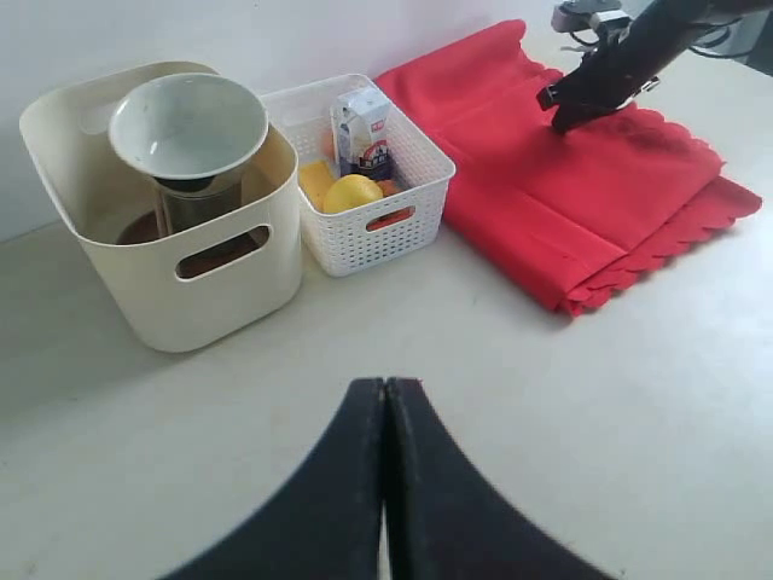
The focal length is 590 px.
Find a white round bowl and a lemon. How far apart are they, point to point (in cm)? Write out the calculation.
White round bowl: pixel (195, 126), depth ≈ 54.4 cm
Lemon: pixel (350, 192), depth ≈ 58.2 cm
Difference across the image ≈ 15.0 cm
Depth difference = 58.2 - 54.4 = 3.8 cm
Total distance = √(difference across the image² + depth difference²) = √(15.0² + 3.8²) = 15.5 cm
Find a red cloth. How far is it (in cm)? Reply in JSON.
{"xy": [577, 212], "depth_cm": 63.6}
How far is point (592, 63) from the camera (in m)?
0.64
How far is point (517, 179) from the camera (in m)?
0.68
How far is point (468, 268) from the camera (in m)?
0.59
